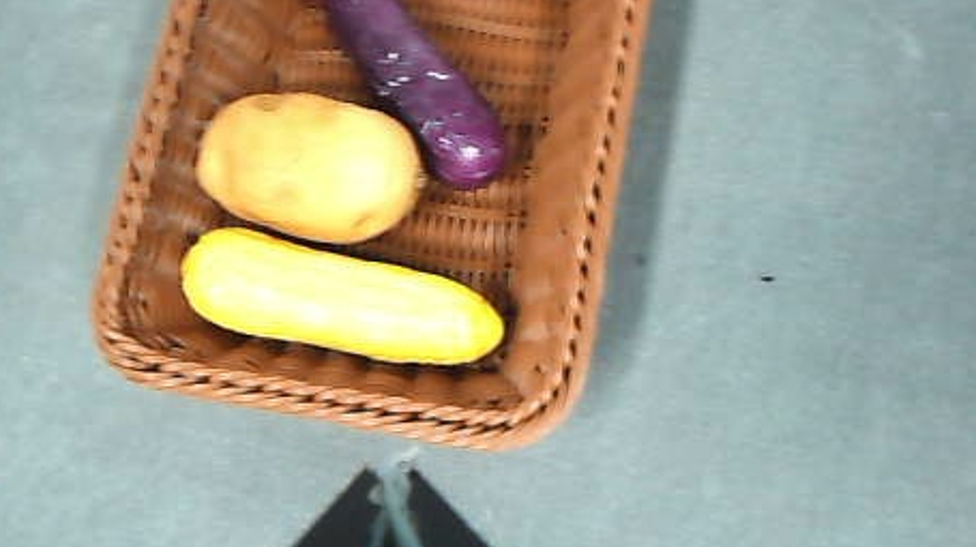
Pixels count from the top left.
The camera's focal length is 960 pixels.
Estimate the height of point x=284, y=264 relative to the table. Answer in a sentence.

Its height is 0.053 m.

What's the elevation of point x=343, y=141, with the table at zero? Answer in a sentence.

It's 0.072 m up.

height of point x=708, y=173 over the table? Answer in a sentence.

Its height is 0.000 m.

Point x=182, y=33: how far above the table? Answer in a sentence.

Its height is 0.066 m.

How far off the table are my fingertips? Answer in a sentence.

I'd estimate 0.280 m.

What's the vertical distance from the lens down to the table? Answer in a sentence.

It's 0.416 m up.

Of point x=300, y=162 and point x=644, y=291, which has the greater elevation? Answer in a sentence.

Point x=300, y=162 is higher.

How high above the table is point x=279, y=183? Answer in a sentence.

Its height is 0.068 m.

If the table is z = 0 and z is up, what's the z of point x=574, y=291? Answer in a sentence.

It's 0.065 m up.

